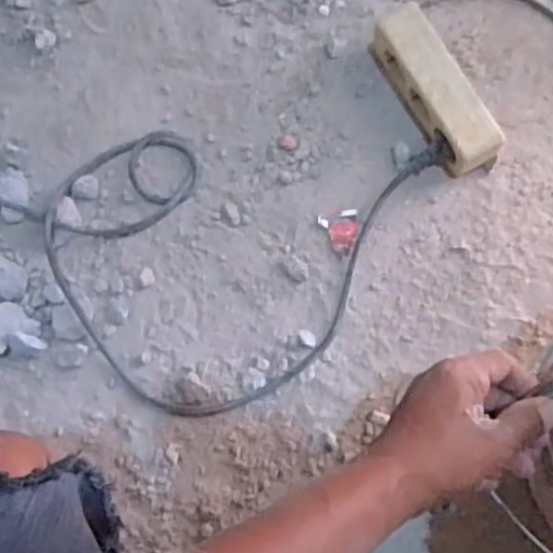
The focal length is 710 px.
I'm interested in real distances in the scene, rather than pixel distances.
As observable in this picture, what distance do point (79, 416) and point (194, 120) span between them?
0.298 m

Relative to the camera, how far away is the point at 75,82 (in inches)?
27.29

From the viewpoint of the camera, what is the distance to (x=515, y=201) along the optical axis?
0.680 m

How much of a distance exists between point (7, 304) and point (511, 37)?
1.825 feet

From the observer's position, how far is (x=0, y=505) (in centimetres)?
27.9

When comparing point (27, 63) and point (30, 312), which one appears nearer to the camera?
point (30, 312)

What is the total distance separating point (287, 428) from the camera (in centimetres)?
61.5

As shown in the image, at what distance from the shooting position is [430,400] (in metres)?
0.418

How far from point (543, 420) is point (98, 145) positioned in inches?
18.11

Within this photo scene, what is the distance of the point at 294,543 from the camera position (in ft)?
1.087

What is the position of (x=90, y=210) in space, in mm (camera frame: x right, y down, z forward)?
(-174, -62, 655)

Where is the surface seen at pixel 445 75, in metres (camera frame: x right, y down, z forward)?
(0.150, -0.180, 0.642)

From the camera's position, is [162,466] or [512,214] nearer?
[162,466]

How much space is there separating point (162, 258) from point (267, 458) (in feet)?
0.659

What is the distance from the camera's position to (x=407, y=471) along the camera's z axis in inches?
15.23

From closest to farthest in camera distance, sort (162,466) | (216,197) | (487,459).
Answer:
(487,459)
(162,466)
(216,197)

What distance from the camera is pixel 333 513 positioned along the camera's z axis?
0.353 meters

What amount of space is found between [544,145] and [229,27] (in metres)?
0.328

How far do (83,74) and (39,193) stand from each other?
133 millimetres

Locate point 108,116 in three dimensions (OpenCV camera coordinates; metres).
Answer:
(-0.165, -0.158, 0.686)

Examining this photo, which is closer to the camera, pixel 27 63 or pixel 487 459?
pixel 487 459

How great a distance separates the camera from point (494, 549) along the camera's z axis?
589 mm

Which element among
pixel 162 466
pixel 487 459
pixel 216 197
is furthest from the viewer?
pixel 216 197
